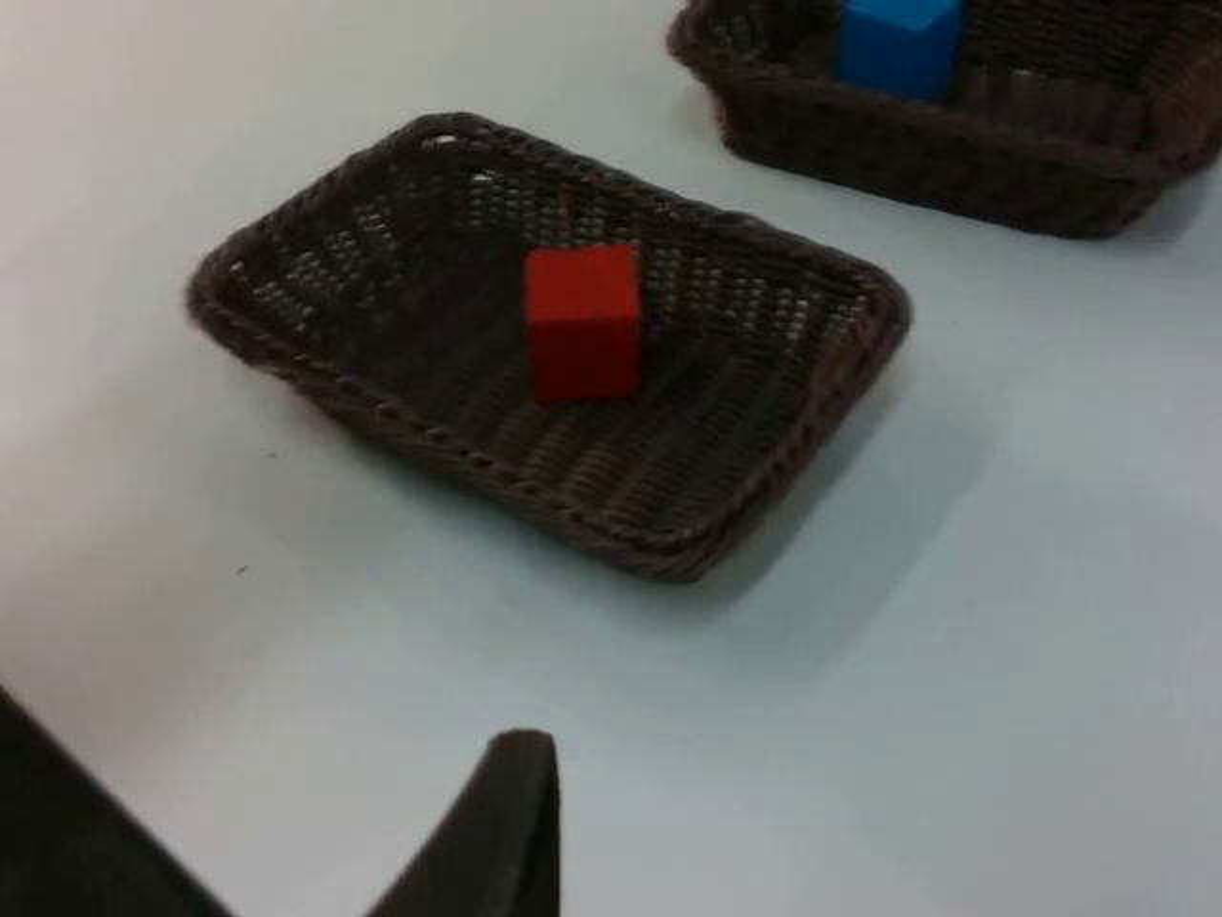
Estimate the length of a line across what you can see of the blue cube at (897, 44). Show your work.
True size ≈ 6.6 cm
Opposite edges: (840, 39), (956, 51)
Size in pixels = sqrt((956 - 840)^2 + (51 - 39)^2) = 117 px
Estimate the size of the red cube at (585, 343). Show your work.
True size ≈ 6.7 cm
Opposite edges: (579, 248), (589, 397)
Size in pixels = sqrt((589 - 579)^2 + (397 - 248)^2) = 149 px
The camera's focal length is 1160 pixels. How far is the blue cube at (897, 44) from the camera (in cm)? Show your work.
Distance = focal length * true size / size in pixels = 1160 * 6.6 / 117 = 65.4 cm
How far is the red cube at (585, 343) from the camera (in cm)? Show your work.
Distance = focal length * true size / size in pixels = 1160 * 6.7 / 149 = 52.2 cm
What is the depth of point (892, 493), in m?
0.506
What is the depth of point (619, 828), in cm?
41.1
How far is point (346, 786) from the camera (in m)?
0.427
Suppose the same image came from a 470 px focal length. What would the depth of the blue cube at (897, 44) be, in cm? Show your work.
Distance = focal length * true size / size in pixels = 470 * 6.6 / 117 = 26.5 cm
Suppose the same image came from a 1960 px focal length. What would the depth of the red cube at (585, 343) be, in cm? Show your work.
Distance = focal length * true size / size in pixels = 1960 * 6.7 / 149 = 88.1 cm
